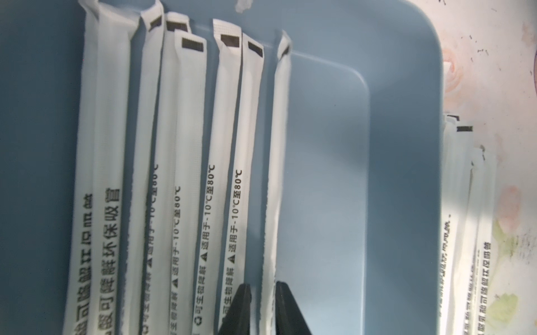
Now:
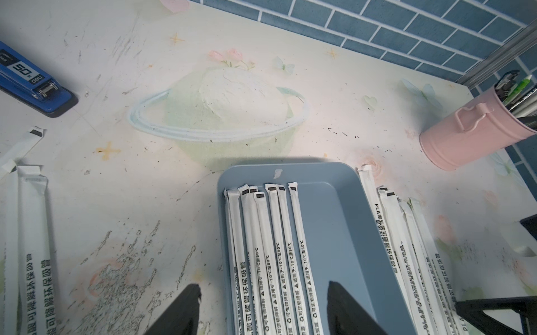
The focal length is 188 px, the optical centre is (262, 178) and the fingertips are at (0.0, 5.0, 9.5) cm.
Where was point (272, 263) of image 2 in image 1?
[189, 205]
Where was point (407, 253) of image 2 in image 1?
[451, 236]
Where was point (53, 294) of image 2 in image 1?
out of view
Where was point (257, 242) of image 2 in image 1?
[160, 152]
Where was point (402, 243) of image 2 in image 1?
[449, 217]
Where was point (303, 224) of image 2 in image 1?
[285, 145]
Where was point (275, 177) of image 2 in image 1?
[238, 7]
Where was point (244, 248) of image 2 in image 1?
[122, 159]
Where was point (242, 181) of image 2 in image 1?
out of view
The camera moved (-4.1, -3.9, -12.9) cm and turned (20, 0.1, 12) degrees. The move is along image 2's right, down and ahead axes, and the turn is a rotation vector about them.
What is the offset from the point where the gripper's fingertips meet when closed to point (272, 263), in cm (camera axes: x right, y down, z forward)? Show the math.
Same point in image 1: (189, 205)
Lens distortion: small
Without the rotation = (189, 205) rotated by (-20, -0.1, -12) degrees = (194, 296)
Disparity in x = 194 - 272 = -78 px
Pixels from centre = 194 - 262 = -68 px
Depth = (focal length · move right - pixels from centre · move ahead) / disparity = (188 · (-4.1) - (-68) · (-12.9)) / (-78) = (-770.8 - 877.2) / (-78) = -1648 / (-78) = 21.1 cm
Right of the camera ≈ 1.2 cm
Down from the camera ≈ 8.9 cm
Offset = (right, down, depth) - fingertips = (1.2, 8.9, 21.1) - (0.0, 5.0, 9.5) = (1.2, 3.9, 11.6) cm
Between the fingers? no
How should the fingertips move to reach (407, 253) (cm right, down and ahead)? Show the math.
Same point in image 1: (451, 236)
Lens distortion: small
Without the rotation = (451, 236) rotated by (-20, -0.1, -12) degrees = (495, 268)
Disparity in x = 495 - 407 = 88 px
Pixels from centre = 495 - 262 = 233 px
Depth = (focal length · move right - pixels from centre · move ahead) / disparity = (188 · (-4.1) - 233 · (-12.9)) / 88 = (-770.8 - (-3005.7)) / 88 = 2234.9 / 88 = 25.4 cm
Right of the camera ≈ 19.6 cm
Down from the camera ≈ 9.5 cm
Offset = (right, down, depth) - fingertips = (19.6, 9.5, 25.4) - (0.0, 5.0, 9.5) = (19.6, 4.5, 15.9) cm
Between the fingers? no
